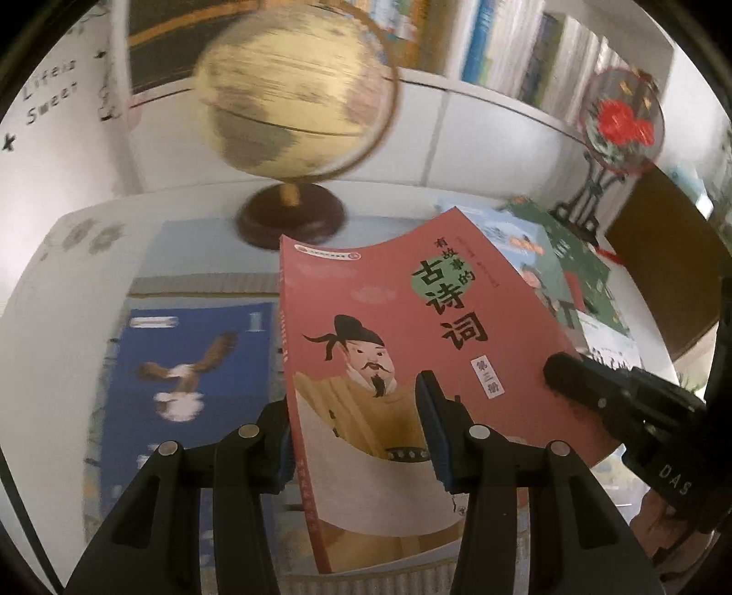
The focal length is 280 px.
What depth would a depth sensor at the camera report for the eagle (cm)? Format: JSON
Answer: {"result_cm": 18.8}
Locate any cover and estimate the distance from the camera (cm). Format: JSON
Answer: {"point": [412, 348], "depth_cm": 16.1}
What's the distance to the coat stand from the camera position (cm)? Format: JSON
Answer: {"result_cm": null}
